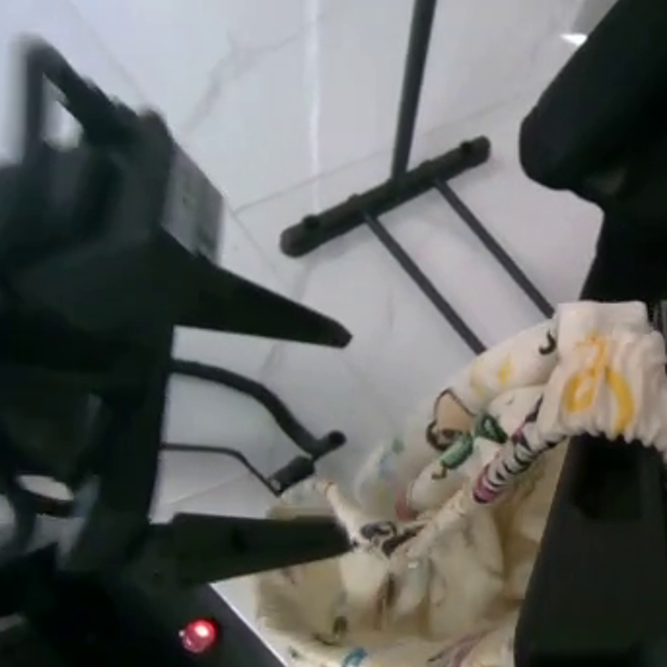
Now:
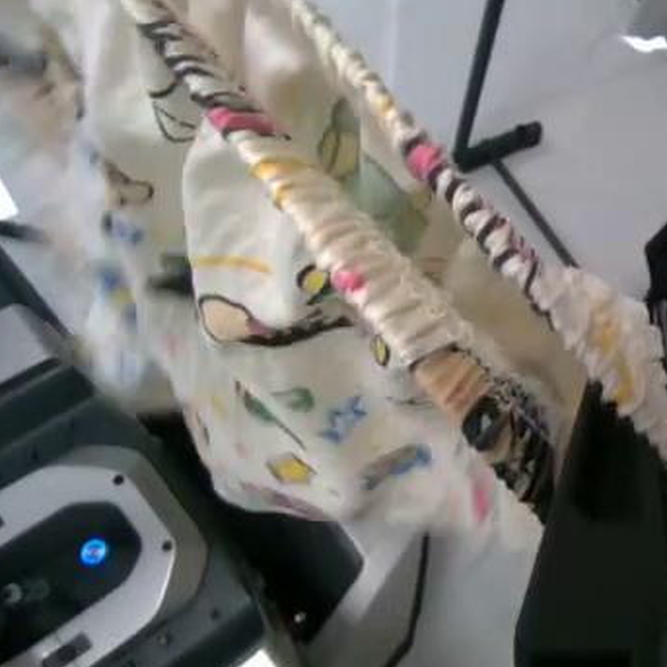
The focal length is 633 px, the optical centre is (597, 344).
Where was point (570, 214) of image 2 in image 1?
[528, 239]
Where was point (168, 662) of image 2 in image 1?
out of view
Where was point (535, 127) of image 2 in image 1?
[482, 142]
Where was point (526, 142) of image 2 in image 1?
[472, 160]
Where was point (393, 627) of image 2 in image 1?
out of view
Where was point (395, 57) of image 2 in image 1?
[315, 73]
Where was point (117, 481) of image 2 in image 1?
out of view
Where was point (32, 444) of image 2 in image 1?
out of view
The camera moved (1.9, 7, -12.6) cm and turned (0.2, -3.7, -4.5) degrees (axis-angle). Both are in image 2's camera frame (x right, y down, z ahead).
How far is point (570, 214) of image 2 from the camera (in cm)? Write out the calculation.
In image 1: (528, 239)
Lens distortion: small
Without the rotation = (528, 239) rotated by (-0.2, 3.7, 4.5) degrees = (577, 238)
Shift in y = 238 - 214 = 24 px
Pixels from centre = 238 - 344 = -106 px
Depth = (focal length * move down - pixels from centre * move ahead) / shift = (633 * 7 - (-106) * (-12.6)) / 24 = (4431 - 1335.6) / 24 = 3095.4 / 24 = 129.0 cm
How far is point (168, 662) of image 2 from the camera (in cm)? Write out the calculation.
In image 1: out of view, so can't triangulate
Depth: about 44.7 cm
